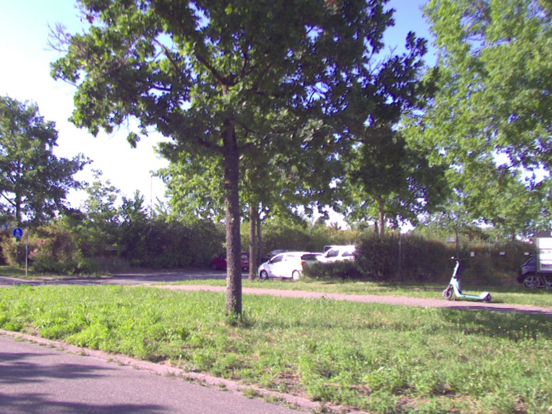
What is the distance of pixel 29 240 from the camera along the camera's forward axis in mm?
32053

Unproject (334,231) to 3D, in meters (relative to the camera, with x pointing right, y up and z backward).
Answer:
(5.84, -2.46, -52.91)

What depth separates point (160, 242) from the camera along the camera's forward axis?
3733 cm

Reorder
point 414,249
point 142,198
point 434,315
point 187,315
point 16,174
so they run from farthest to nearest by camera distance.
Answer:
point 142,198 > point 16,174 > point 414,249 > point 434,315 > point 187,315

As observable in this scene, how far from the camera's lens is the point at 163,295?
15489 mm

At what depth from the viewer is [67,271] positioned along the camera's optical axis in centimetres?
2963

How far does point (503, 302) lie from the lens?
14.3 meters

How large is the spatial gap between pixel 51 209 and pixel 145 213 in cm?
772

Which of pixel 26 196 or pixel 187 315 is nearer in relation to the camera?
pixel 187 315

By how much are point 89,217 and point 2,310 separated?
2665cm

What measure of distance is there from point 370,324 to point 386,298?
568 centimetres

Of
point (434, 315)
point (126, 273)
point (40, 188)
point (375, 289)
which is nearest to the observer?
point (434, 315)

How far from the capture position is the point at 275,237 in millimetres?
45601

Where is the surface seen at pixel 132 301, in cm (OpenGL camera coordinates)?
(-403, -258, -1373)

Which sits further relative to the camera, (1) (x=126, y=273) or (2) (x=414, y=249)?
(1) (x=126, y=273)

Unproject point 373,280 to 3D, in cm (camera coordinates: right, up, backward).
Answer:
(399, -302, -2199)

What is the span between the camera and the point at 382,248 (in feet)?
70.6

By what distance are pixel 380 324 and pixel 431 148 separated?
305 inches

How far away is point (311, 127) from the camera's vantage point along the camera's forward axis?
9817mm

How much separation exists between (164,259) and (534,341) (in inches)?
1242

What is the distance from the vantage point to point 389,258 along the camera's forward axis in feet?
70.8

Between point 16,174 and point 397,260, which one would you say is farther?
point 16,174

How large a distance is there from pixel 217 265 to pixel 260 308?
27546 millimetres
